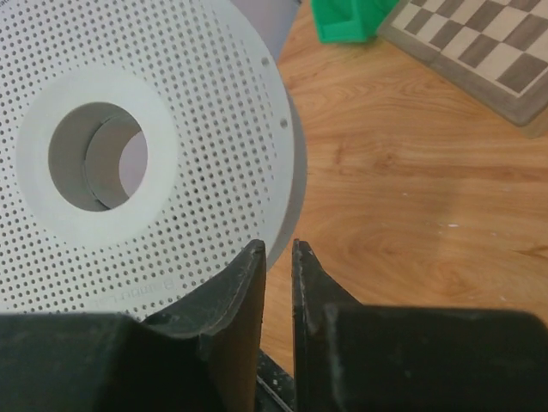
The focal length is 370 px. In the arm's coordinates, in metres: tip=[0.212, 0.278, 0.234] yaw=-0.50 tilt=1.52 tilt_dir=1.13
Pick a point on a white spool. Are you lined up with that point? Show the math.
White spool: pixel (74, 73)
Where the gripper would land if it went straight down: (510, 344)
Error right in the picture ≈ -0.051 m
Error up in the picture ≈ 0.085 m
Picture right, in the arm's axes = (cos(yaw), sin(yaw)) = (cos(-0.50), sin(-0.50)) = (0.878, -0.479)
Picture up, in the arm's axes = (-sin(yaw), cos(yaw)) = (0.479, 0.878)
Move = error right × picture right + error up × picture up = -0.051 × (0.878, -0.479) + 0.085 × (0.479, 0.878) = (-0.004, 0.099) m
Target = tip + move = (0.212, 0.278) + (-0.004, 0.099) = (0.208, 0.377) m
Length of the move = √((-0.004)² + 0.099²) = 0.099 m
Lined up (within 0.02 m)? 0.099 ≥ 0.02, so no
